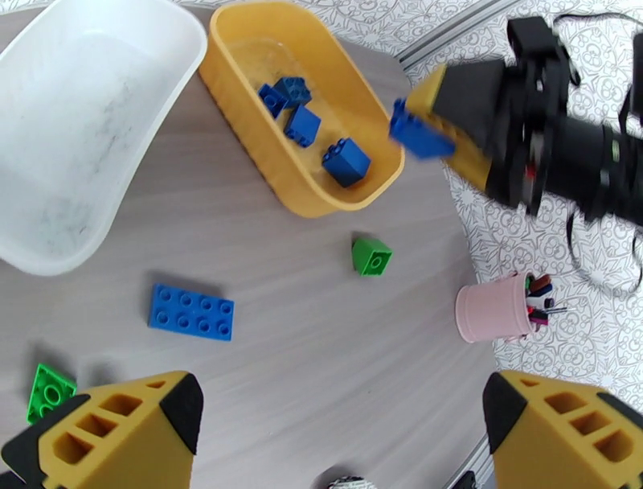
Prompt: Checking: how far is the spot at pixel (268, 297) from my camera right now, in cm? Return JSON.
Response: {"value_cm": 29.3}

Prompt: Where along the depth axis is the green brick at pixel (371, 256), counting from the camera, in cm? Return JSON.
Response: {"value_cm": 35.4}

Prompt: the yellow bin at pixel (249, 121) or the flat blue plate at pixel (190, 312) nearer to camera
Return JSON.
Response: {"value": "flat blue plate"}

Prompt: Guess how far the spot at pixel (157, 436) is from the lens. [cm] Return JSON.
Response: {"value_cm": 6.5}

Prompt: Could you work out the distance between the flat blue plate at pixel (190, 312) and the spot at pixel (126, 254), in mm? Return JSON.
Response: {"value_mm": 68}

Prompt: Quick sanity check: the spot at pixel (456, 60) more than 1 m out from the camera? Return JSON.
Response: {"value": false}

